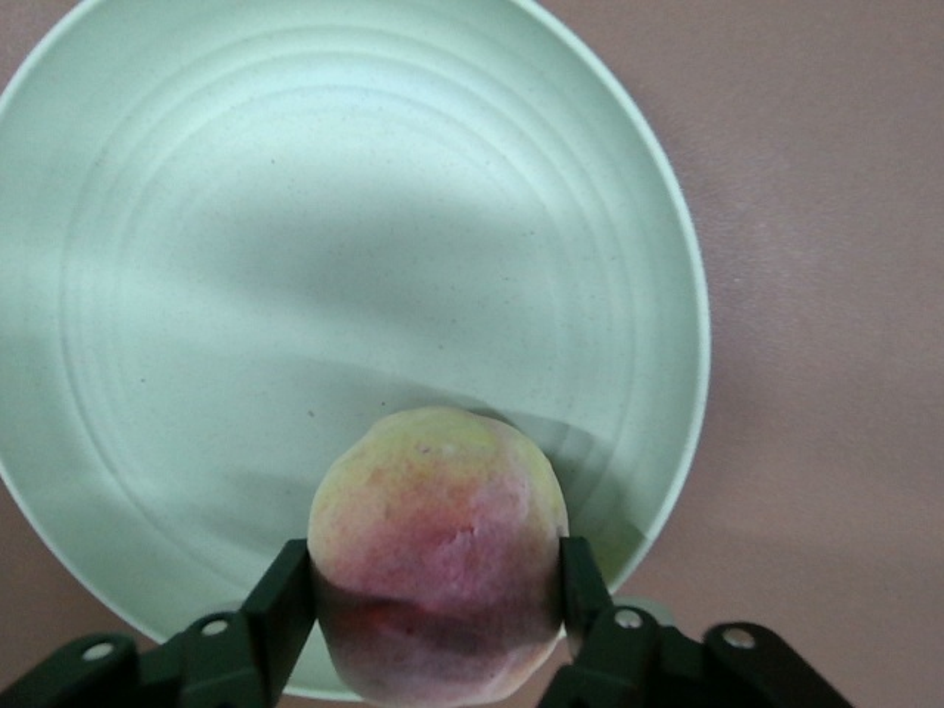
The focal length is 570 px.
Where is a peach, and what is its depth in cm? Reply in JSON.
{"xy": [437, 524], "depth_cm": 12.9}
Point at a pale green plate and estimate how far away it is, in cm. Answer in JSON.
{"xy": [297, 220], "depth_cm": 17.7}
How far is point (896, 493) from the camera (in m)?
0.173
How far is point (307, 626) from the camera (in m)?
0.147
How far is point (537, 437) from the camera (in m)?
0.180
